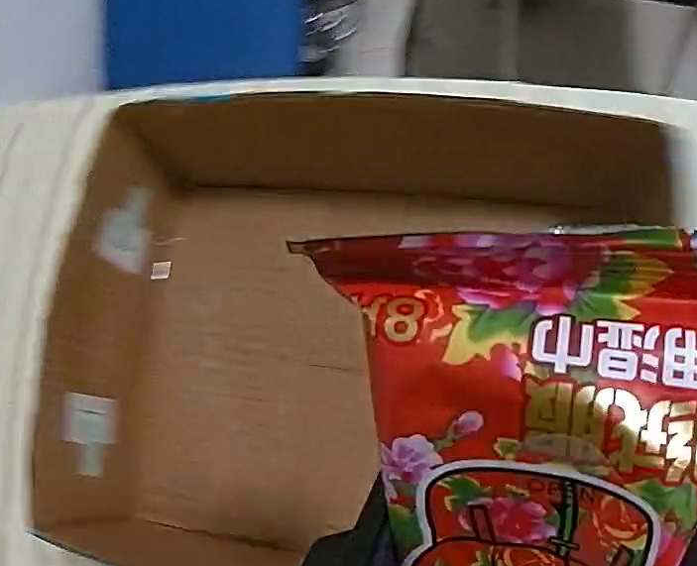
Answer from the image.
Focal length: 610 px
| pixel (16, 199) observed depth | 0.482m |
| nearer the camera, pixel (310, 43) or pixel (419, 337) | Pixel (419, 337) |
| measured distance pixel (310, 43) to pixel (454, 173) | 0.538m |
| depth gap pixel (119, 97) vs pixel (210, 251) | 0.074m |
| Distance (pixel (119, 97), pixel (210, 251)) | 0.190m |
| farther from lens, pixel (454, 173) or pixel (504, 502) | Pixel (454, 173) |
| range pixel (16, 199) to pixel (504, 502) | 0.524m |
